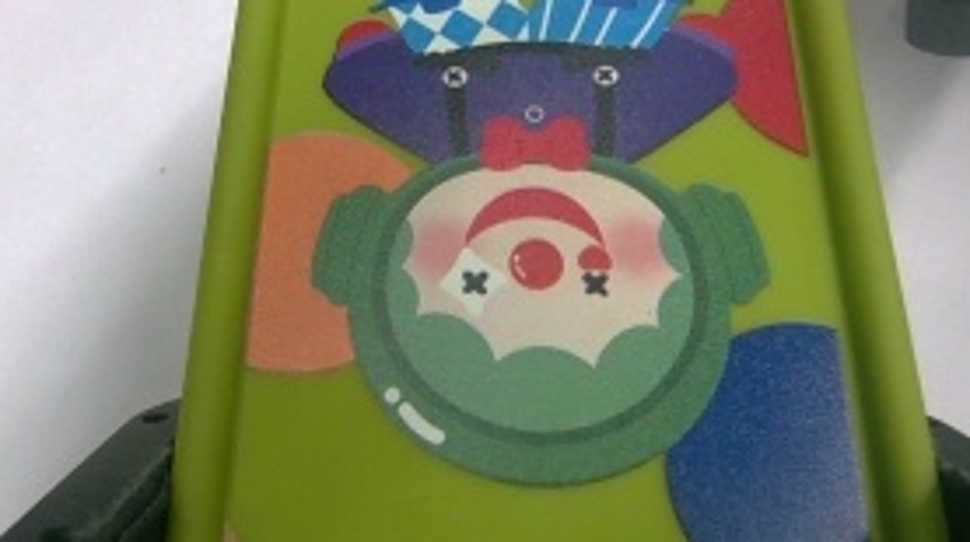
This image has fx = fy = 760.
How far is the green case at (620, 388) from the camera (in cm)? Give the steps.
True span ≈ 6.9 cm
Opposite edges: (187, 388), (915, 388)
Apparent span = 915 - 187 = 728 px
Depth = focal length * true span / apparent span = 760 * 6.9 / 728 = 7.2 cm
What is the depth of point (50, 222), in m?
0.17
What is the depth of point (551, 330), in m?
0.07
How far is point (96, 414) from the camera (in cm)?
15.4
